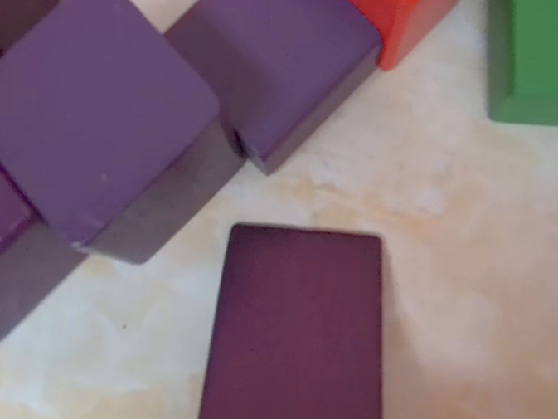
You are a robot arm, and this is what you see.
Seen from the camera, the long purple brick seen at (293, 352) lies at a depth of 9.4cm.
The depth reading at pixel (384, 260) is 10.8cm.
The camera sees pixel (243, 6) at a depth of 10.1cm.
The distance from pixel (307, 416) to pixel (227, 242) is 3.3cm.
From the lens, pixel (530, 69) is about 9.8cm away.
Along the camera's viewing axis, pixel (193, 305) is 10.8cm out.
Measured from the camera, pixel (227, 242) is 10.5cm away.
